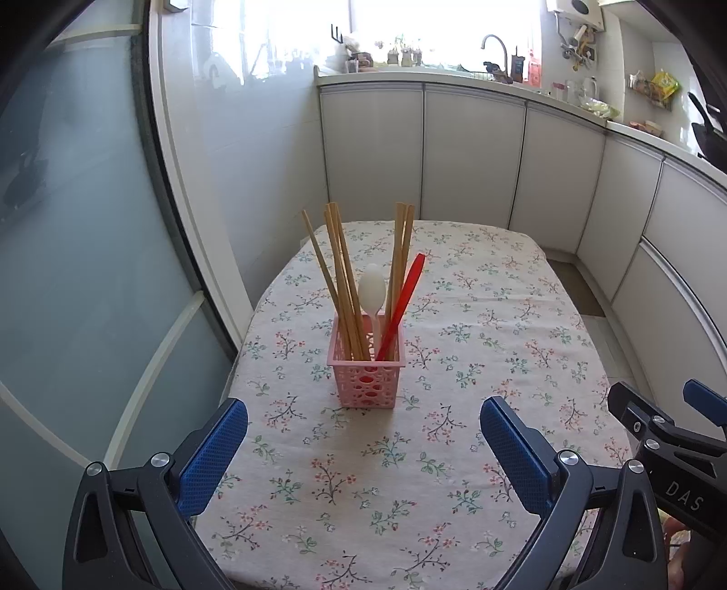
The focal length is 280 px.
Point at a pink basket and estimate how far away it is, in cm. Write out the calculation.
Position in the image: (367, 384)
Opposite edges: (327, 359), (399, 371)
Span in the image = √((399 − 327)² + (371 − 359)²) = 73 px
Actual span ≈ 7.4 cm
Depth = focal length × actual span ÷ span in the image = 280 × 7.4 ÷ 73 = 28.4 cm
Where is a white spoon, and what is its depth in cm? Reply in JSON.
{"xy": [372, 287], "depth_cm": 30.0}
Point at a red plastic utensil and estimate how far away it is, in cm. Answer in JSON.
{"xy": [417, 265], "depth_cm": 27.9}
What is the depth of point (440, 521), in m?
0.234
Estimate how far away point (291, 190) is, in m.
0.794
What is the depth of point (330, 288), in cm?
30.7
